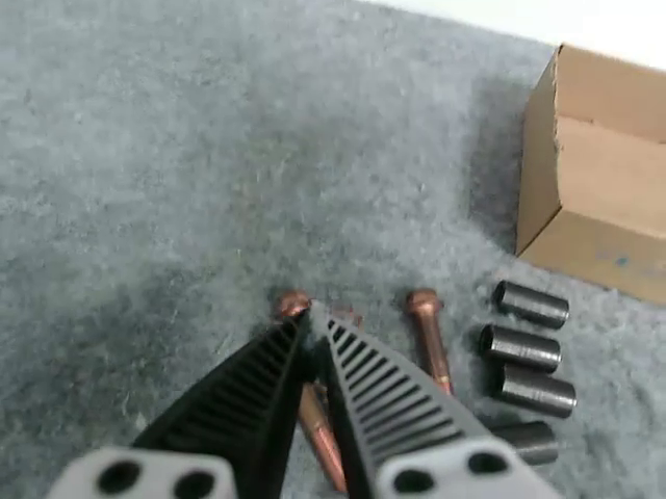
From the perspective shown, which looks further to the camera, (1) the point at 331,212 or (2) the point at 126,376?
(1) the point at 331,212

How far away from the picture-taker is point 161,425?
87 millimetres

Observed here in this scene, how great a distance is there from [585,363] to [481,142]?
16.1 cm

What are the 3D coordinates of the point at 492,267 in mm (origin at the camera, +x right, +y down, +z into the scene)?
(92, 10, 269)

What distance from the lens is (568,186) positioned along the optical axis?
1.027 ft

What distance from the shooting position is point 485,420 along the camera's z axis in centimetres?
21.9

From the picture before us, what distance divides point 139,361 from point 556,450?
187 millimetres

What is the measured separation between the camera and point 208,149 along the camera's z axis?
0.290 m

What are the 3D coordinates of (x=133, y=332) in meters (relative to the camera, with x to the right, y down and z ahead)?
(-0.092, 0.038, 0.219)

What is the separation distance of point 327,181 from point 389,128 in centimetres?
7.0

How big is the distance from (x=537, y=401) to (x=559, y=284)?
8.1 cm

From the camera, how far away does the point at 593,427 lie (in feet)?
0.734

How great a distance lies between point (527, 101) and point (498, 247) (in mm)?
152

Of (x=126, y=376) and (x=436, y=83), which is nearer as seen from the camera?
(x=126, y=376)

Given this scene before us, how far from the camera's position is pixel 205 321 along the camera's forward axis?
227mm

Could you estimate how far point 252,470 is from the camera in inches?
3.04

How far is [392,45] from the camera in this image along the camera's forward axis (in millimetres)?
382

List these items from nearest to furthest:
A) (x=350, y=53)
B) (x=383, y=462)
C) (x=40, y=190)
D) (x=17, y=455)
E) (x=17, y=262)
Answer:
(x=383, y=462) → (x=17, y=455) → (x=17, y=262) → (x=40, y=190) → (x=350, y=53)

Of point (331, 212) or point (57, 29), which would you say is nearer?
point (331, 212)

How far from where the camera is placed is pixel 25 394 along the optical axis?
0.198 metres

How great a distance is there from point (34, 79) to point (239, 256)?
7.50 inches

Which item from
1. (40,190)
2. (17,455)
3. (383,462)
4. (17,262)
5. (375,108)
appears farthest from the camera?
(375,108)

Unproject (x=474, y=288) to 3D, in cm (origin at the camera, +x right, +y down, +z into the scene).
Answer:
(7.8, 2.1, 25.9)
